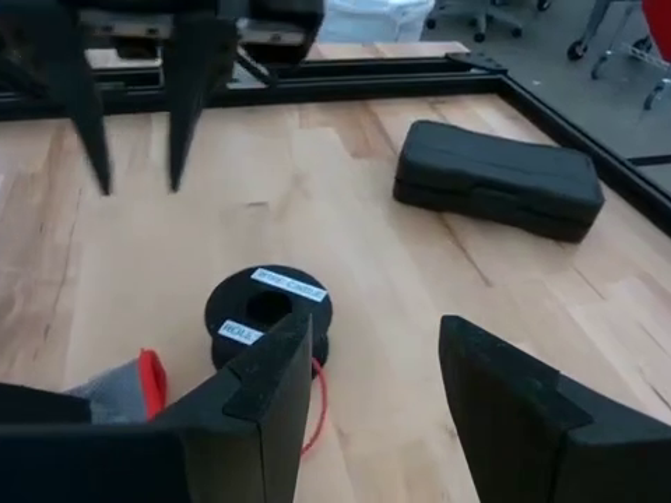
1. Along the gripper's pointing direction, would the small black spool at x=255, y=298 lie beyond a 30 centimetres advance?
No
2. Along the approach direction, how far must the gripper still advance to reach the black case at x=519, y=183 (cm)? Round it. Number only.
24
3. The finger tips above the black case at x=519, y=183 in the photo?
No
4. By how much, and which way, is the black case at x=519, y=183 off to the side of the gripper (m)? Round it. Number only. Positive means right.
+0.13
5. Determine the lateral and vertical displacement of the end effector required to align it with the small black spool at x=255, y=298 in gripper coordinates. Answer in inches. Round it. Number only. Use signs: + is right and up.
[-2, -2]
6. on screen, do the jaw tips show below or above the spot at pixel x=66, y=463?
Above
